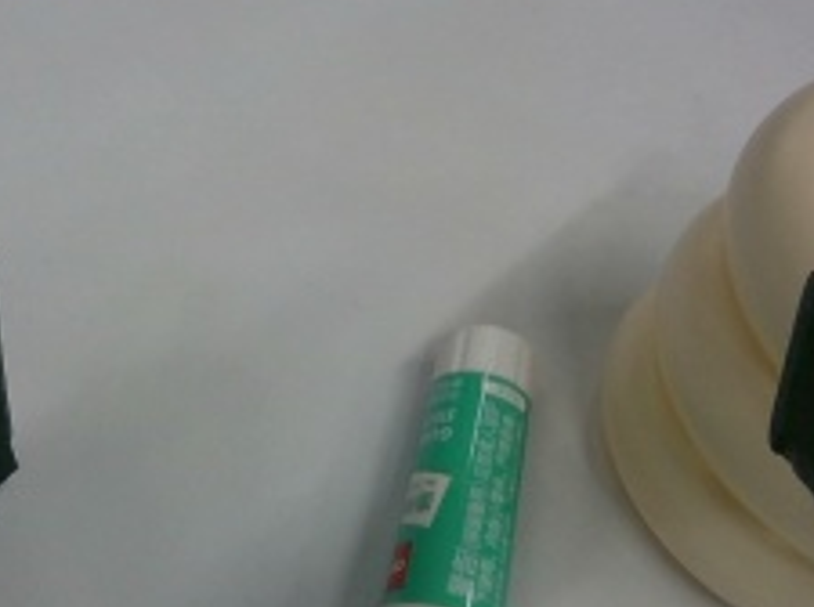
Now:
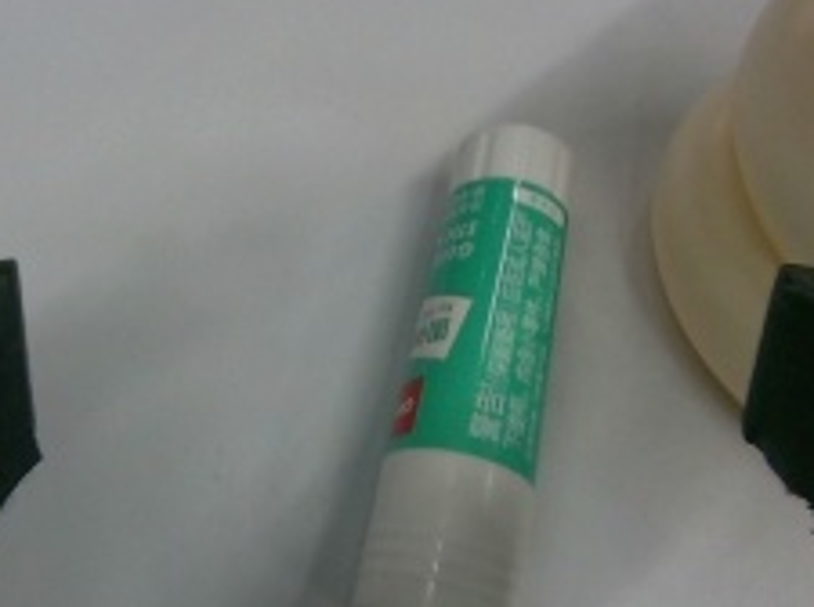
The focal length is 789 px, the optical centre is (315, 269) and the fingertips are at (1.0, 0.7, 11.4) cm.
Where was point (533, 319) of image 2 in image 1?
[500, 493]
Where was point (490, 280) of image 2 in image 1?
[464, 460]
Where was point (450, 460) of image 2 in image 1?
out of view
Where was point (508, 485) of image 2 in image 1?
out of view
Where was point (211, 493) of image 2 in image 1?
out of view
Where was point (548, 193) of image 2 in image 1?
[512, 384]
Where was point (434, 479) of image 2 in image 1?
out of view
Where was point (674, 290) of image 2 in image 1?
[621, 463]
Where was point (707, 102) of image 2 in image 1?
[641, 306]
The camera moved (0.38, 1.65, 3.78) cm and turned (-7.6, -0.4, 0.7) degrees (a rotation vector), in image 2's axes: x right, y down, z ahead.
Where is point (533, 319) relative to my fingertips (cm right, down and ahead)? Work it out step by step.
Match in image 1: (500, 493)
Lens distortion: small
Corrected for the turn = (500, 493) rotated by (7.6, 0.4, -0.7) degrees = (503, 381)
Parallax in y = 381 − 319 = 62 px
Pixels from centre = 381 − 269 = 112 px
Depth = (focal length × move down − pixels from centre × move ahead) ÷ parallax = (789 × 1.65 − 112 × 3.78) ÷ 62 = (1301.85 − 423.36) ÷ 62 = 878.49 ÷ 62 = 14.2 cm
Right of the camera = (x − centre x) × depth ÷ focal length = (533 − 315) × 14.2 ÷ 789 = 3.9 cm
Down from the camera = (y − centre y) × depth ÷ focal length = (319 − 269) × 14.2 ÷ 789 = 0.9 cm
Offset = (right, down, depth) − fingertips = (3.9, 0.9, 14.2) − (1.0, 0.7, 11.4) = (2.9, 0.2, 2.8) cm
Is that point where the fingertips would close? no
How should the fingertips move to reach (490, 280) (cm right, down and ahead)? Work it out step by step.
Match in image 1: (464, 460)
Lens distortion: small
Corrected for the turn = (464, 460) rotated by (7.6, 0.4, -0.7) degrees = (468, 350)
Parallax in y = 350 − 280 = 70 px
Pixels from centre = 350 − 269 = 81 px
Depth = (focal length × move down − pixels from centre × move ahead) ÷ parallax = (789 × 1.65 − 81 × 3.78) ÷ 70 = (1301.85 − 306.18) ÷ 70 = 995.67 ÷ 70 = 14.2 cm
Right of the camera = (x − centre x) × depth ÷ focal length = (490 − 315) × 14.2 ÷ 789 = 3.1 cm
Down from the camera = (y − centre y) × depth ÷ focal length = (280 − 269) × 14.2 ÷ 789 = 0.2 cm
Offset = (right, down, depth) − fingertips = (3.1, 0.2, 14.2) − (1.0, 0.7, 11.4) = (2.1, -0.5, 2.8) cm
Is that point where the fingertips would close? no
